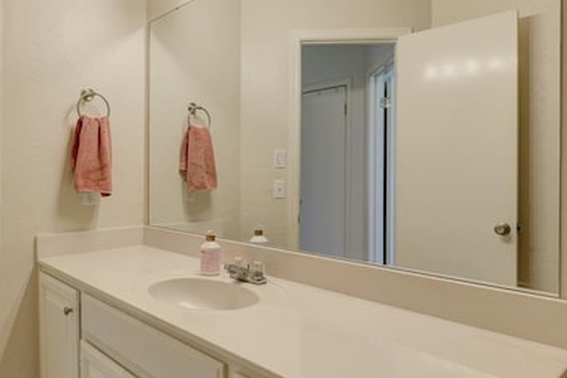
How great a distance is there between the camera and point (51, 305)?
1584mm

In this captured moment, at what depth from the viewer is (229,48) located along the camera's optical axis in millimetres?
1771

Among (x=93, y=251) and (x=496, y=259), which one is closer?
(x=496, y=259)

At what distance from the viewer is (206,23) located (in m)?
1.84

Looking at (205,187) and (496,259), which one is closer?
(496,259)

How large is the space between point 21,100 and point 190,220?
0.88 m

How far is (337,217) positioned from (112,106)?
47.7 inches

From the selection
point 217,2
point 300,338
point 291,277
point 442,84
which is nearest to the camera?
point 300,338

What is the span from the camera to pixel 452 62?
120 centimetres

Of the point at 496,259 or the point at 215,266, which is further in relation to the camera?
the point at 215,266

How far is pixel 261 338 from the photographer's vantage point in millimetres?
972

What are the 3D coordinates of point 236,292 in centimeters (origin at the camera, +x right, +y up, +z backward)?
(-17, -35, -144)

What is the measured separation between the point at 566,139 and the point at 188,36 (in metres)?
1.50

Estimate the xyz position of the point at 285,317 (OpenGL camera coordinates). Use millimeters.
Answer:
(-2, -335, -1135)

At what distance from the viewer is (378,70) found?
53.0 inches

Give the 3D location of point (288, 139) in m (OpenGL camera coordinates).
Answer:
(0.01, 0.18, -1.58)

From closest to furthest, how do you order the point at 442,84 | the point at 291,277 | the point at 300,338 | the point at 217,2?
the point at 300,338 → the point at 442,84 → the point at 291,277 → the point at 217,2

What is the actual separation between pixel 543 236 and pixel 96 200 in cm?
168

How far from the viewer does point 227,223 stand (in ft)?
5.84

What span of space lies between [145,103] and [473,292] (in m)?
1.65

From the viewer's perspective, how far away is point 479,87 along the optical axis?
116 centimetres

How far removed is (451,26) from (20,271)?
1775 mm

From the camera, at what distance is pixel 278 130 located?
1.61 m
